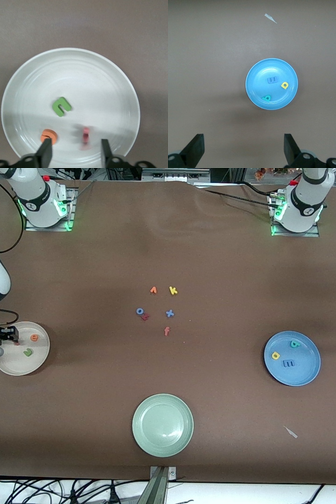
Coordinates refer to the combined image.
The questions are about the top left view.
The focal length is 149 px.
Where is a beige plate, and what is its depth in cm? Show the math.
Position in the image: (78, 73)
Edge pixels: (13, 74), (128, 151)
Apparent size = sqrt((128 - 13)**2 + (151 - 74)**2) = 138 px
Real size ~ 19.8 cm
Distance = focal length * real size / apparent size = 149 * 19.8 / 138 = 21.4 cm
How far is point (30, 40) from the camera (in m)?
0.22
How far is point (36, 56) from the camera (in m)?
0.20
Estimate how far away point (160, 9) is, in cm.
20.8
